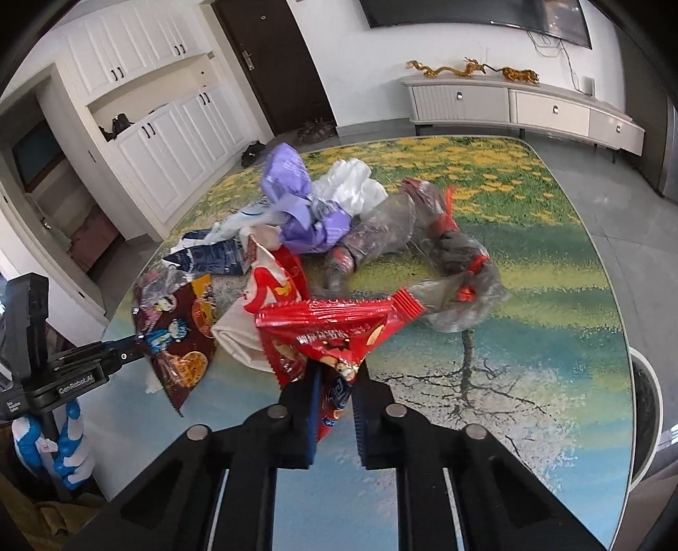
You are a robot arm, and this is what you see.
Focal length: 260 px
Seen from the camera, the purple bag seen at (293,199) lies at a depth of 19 cm.
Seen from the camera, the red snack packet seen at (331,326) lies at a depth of 10 cm.
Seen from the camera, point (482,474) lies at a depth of 5 cm.
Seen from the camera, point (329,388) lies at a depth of 11 cm.
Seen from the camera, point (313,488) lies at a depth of 11 cm.
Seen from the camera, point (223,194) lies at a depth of 43 cm.
